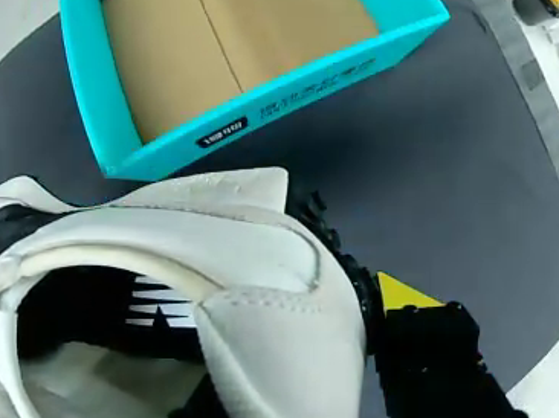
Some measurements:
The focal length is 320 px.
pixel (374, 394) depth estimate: 17 in
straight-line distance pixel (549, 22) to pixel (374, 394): 81 in
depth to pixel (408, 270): 16 in
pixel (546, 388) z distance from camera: 53 in
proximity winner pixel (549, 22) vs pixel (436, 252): pixel (436, 252)
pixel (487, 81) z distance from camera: 16 in
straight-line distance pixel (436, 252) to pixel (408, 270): 2 in
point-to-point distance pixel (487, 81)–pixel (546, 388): 88 in
